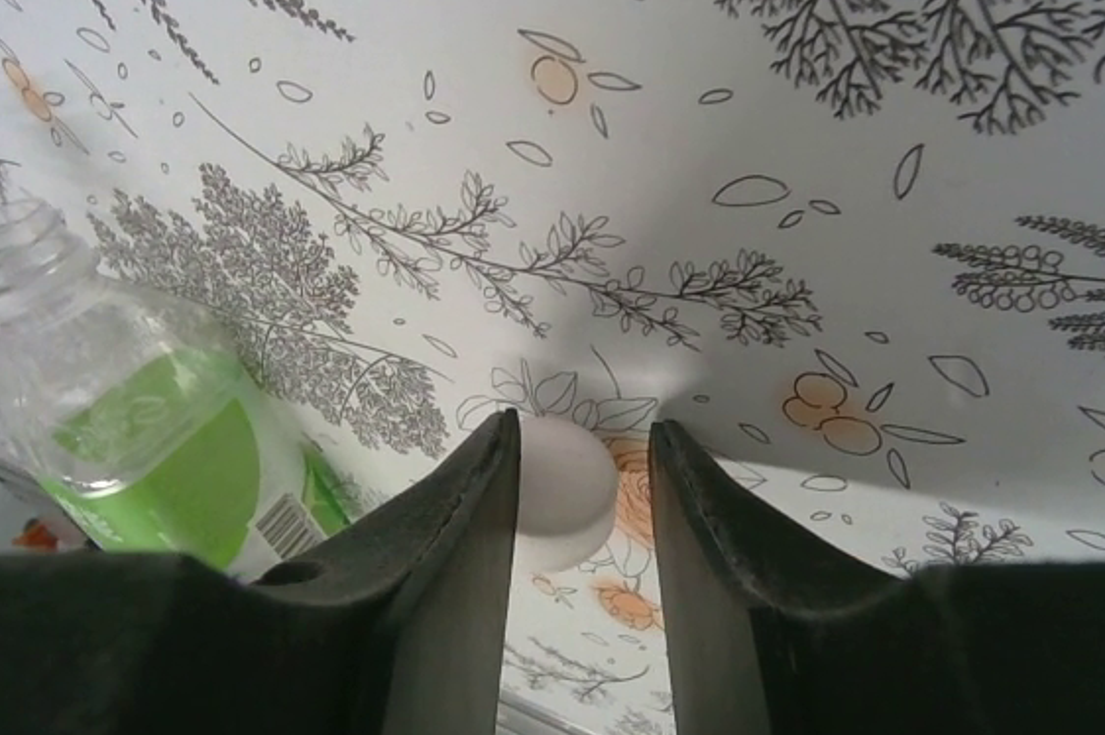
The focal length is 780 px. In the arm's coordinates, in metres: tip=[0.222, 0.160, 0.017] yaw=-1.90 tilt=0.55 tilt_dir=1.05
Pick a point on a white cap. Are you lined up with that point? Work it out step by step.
White cap: at (561, 494)
Spot straight below the gripper: (604, 406)
Offset right in the picture ≈ 0.000 m
Offset up in the picture ≈ -0.009 m
Picture right, in the arm's axes = (cos(yaw), sin(yaw)) = (cos(-1.90), sin(-1.90)) = (-0.323, -0.946)
Picture up, in the arm's axes = (-sin(yaw), cos(yaw)) = (0.946, -0.323)
Move = offset right × picture right + offset up × picture up = 0.000 × (-0.323, -0.946) + (-0.009) × (0.946, -0.323) = (-0.009, 0.003) m
New position = tip + move = (0.222, 0.160) + (-0.009, 0.003) = (0.213, 0.163) m
Distance to move = √((-0.009)² + 0.003²) = 0.009 m
Lined up (within 0.02 m)? 0.009 < 0.02, so yes
